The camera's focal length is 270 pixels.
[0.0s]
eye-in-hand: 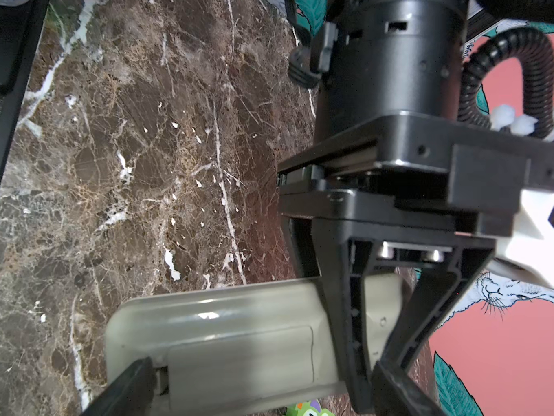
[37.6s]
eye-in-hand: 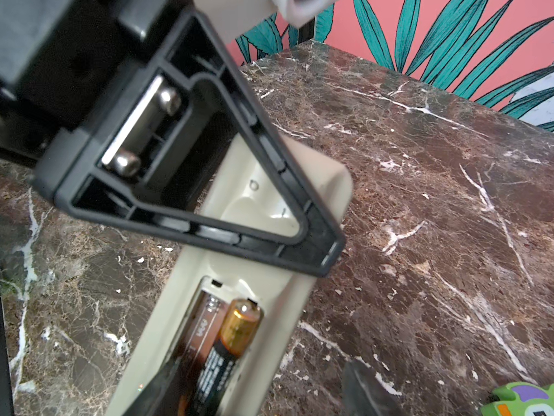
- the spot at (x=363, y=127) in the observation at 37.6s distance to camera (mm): 454
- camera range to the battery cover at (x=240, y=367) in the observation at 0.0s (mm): 100
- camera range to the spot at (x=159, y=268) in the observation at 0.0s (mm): 260
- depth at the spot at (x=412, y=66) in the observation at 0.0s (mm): 101
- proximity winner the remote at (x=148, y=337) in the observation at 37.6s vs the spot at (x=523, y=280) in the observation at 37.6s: remote at (x=148, y=337) in the observation at 37.6s
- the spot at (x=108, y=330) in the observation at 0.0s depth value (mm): 93
